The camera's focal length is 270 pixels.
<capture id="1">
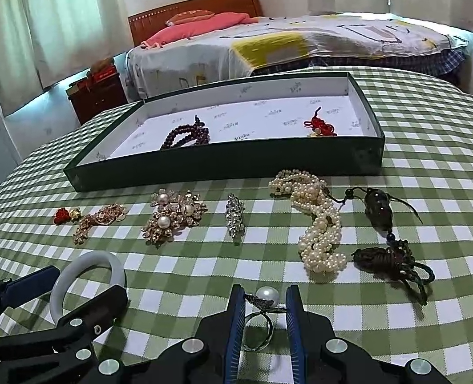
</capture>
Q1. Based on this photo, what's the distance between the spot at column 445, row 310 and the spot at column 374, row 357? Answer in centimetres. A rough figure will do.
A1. 5

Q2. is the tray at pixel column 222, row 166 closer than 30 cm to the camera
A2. Yes

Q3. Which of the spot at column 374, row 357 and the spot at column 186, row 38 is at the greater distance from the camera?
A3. spot at column 186, row 38

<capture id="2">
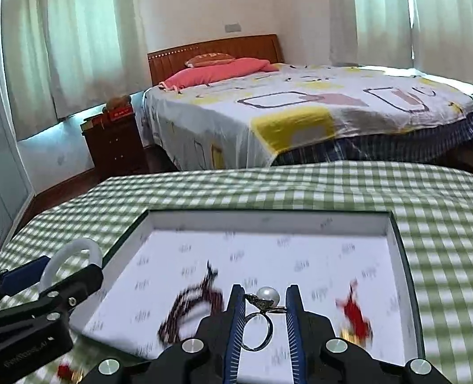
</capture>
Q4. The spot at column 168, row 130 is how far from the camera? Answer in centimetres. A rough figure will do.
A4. 145

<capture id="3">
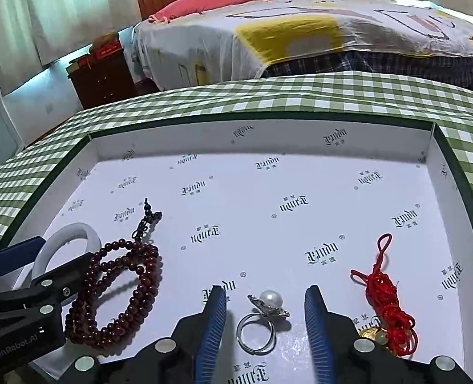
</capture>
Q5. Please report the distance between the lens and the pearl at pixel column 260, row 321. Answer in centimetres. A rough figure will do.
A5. 12

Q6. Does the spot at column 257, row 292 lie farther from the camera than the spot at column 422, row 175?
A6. No

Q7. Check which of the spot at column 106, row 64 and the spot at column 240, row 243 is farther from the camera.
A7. spot at column 106, row 64

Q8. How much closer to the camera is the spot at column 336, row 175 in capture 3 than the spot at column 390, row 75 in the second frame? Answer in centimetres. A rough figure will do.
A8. 119

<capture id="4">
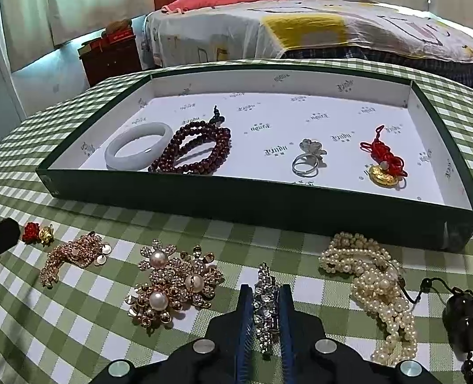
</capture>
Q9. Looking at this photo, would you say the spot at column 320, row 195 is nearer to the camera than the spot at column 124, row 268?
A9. Yes

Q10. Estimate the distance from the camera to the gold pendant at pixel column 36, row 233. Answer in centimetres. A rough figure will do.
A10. 18

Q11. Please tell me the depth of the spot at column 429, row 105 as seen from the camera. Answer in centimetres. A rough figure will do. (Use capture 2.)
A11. 87

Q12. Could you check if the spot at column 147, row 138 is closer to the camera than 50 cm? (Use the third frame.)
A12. Yes

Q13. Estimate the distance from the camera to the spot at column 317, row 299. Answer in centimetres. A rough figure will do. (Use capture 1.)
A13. 13

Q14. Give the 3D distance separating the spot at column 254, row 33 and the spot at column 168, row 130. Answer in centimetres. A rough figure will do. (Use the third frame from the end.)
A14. 186

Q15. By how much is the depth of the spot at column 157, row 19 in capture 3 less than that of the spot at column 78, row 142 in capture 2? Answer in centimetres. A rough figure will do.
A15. 54

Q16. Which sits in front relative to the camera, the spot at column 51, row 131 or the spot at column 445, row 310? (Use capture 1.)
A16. spot at column 445, row 310

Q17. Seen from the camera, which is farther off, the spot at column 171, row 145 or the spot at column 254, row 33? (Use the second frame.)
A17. spot at column 254, row 33

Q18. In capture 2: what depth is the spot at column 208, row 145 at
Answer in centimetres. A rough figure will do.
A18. 87

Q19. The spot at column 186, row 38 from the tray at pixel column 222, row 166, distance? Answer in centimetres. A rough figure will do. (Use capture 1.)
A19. 200

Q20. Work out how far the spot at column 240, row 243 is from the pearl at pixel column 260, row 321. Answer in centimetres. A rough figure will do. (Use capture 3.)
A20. 5

